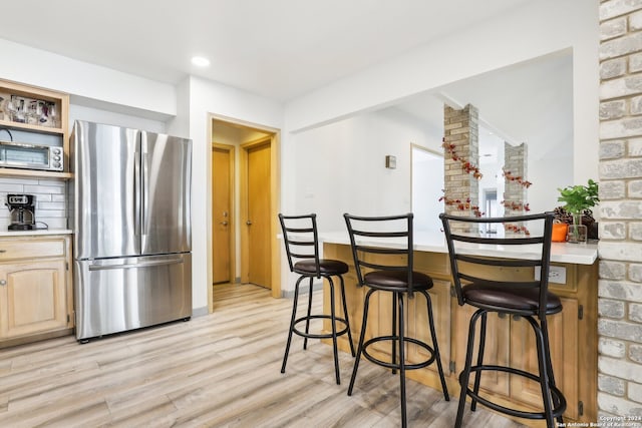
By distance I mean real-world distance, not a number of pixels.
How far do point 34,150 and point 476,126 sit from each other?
190 inches

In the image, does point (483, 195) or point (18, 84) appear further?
point (483, 195)

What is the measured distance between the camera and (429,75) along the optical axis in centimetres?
285

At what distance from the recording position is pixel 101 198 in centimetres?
287

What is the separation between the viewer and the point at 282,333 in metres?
3.03

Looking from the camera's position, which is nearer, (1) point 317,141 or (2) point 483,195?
(1) point 317,141

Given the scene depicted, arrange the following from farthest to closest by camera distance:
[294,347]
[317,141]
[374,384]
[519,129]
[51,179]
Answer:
[519,129], [317,141], [51,179], [294,347], [374,384]

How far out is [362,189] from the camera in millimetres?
5324

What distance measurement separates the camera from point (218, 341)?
284cm

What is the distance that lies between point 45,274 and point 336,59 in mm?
3223

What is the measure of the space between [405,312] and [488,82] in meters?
2.81

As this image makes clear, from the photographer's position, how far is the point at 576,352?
1.59 metres

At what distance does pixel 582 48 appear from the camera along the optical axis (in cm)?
209

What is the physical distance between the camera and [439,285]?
2.03 m

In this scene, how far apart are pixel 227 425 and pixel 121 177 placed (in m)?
2.30

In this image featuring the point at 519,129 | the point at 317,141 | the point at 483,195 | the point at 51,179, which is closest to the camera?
the point at 51,179

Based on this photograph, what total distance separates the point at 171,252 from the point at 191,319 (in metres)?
0.75

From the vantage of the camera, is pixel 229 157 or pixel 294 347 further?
pixel 229 157

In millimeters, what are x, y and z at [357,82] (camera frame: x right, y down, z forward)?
(384, -1379, 3469)

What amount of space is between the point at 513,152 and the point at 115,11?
7089 mm

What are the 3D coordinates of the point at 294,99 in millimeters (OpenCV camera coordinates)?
(-340, -1464, 4230)

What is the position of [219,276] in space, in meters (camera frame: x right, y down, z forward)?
(-1.54, 0.94, 5.00)

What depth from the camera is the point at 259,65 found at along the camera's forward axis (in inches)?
131
